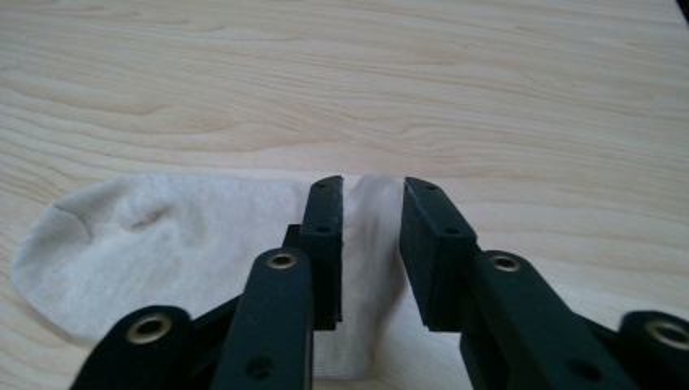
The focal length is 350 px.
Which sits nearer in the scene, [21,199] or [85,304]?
[85,304]

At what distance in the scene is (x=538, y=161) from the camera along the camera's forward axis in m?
0.187

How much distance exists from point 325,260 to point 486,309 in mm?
33

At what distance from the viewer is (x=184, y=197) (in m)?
0.165

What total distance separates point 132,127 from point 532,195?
8.79 inches

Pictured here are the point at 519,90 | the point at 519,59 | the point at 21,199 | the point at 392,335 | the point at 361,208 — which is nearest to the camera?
the point at 392,335

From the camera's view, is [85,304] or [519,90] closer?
[85,304]

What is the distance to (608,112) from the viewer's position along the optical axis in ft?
0.688

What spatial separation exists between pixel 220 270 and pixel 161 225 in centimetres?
4.1

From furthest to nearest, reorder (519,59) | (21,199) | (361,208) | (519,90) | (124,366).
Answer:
(519,59) → (519,90) → (21,199) → (361,208) → (124,366)

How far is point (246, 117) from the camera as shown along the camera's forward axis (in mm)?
210

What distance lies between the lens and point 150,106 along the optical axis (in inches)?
8.56

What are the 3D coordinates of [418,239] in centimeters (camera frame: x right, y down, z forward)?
(1.9, 1.1, 8.9)

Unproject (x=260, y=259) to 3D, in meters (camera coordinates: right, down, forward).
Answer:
(-0.017, 0.013, 0.074)

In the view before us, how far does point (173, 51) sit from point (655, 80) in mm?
330

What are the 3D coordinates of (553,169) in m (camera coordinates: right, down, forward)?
(0.110, -0.014, 0.183)

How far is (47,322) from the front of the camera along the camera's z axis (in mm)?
138

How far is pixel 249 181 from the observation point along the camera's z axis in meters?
0.174

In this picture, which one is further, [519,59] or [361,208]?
[519,59]

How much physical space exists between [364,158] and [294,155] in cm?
3.8

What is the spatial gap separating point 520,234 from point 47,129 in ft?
0.874

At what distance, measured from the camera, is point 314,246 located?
0.077 m

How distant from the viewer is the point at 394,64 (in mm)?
241
